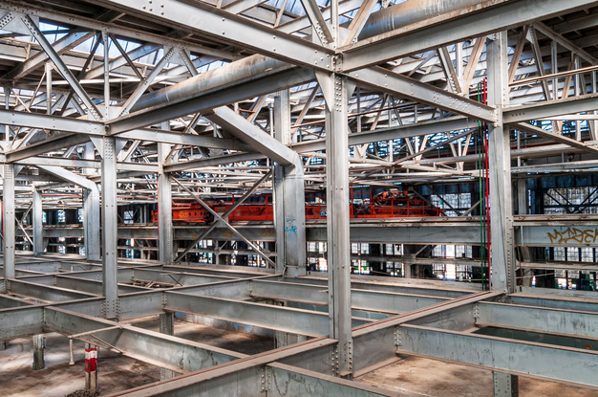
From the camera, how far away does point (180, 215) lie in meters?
22.8

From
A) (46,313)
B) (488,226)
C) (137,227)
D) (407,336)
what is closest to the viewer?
(407,336)

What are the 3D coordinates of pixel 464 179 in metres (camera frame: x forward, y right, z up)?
(22.03, 6.96, 0.79)

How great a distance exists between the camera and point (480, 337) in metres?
5.76

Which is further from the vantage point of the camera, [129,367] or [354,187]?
[354,187]

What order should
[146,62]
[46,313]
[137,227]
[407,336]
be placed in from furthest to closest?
[137,227] → [146,62] → [46,313] → [407,336]

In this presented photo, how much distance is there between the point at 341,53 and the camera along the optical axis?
5757mm

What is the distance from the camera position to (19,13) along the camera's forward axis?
714 cm

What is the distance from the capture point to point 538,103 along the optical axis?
8746 mm

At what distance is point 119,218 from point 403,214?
24.6 m

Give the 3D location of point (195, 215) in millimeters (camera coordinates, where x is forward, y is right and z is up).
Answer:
(22353, -4726, -784)

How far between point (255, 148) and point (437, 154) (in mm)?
16314

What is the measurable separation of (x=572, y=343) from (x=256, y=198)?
1038 inches

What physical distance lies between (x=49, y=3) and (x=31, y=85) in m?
5.18

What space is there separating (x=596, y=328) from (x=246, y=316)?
15.6ft

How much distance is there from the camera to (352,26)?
18.9 feet

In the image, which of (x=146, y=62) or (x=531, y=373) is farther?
(x=146, y=62)

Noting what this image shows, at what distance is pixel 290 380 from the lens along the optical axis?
475 centimetres

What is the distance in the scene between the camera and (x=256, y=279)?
1060 centimetres

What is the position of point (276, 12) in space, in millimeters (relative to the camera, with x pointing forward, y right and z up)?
(10044, -471, 3678)

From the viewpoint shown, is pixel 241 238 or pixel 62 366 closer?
pixel 62 366

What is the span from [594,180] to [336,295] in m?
21.2

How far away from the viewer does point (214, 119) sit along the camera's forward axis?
944 cm
